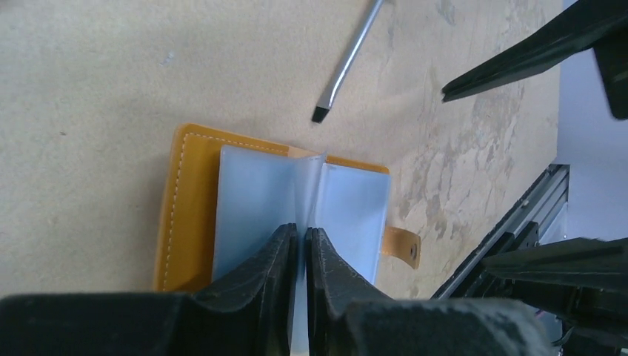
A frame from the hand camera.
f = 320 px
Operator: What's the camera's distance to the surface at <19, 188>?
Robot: 10.3 cm
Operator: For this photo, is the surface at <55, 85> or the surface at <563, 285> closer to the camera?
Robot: the surface at <55, 85>
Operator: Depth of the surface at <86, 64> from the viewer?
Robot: 11.1 cm
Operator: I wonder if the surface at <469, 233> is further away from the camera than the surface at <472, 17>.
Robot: yes
